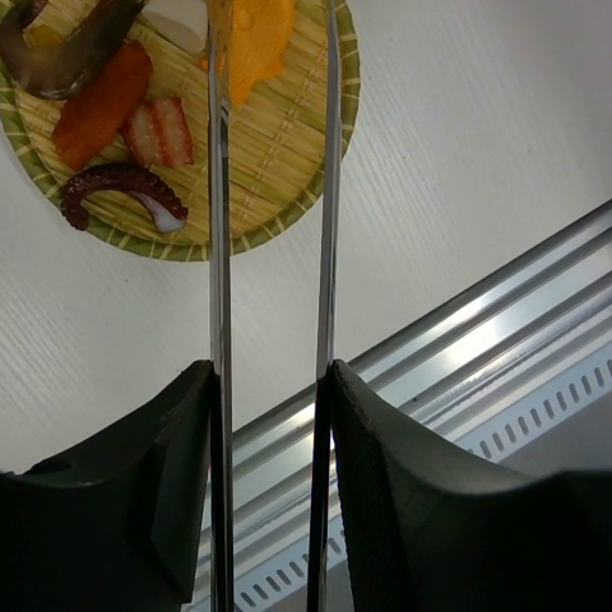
- the round woven plate at 277,130 depth: 27 centimetres
